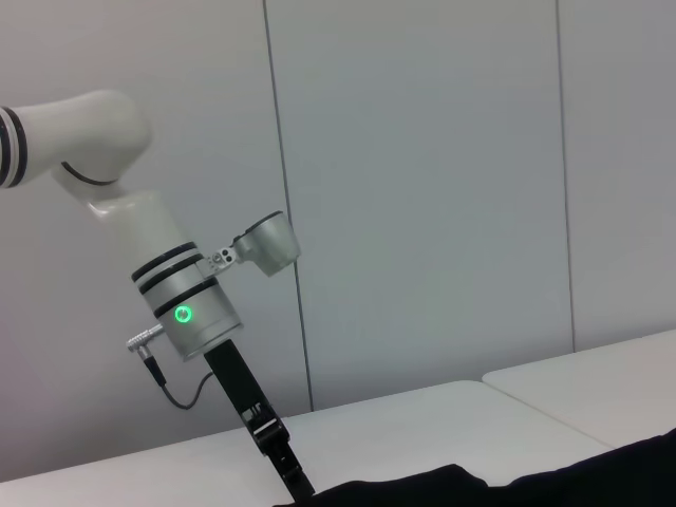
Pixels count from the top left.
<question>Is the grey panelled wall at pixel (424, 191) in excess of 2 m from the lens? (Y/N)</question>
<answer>N</answer>
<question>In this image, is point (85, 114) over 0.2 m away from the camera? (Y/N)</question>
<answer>Y</answer>
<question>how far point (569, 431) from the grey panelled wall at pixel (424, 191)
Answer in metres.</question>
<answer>0.350 m</answer>
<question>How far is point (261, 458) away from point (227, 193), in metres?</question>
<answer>0.320 m</answer>
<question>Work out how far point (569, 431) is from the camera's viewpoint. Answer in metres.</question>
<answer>0.653 m</answer>
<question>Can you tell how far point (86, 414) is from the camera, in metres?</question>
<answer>0.782 m</answer>
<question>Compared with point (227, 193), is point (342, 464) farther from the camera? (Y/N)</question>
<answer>N</answer>
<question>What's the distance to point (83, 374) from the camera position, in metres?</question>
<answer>0.775 m</answer>
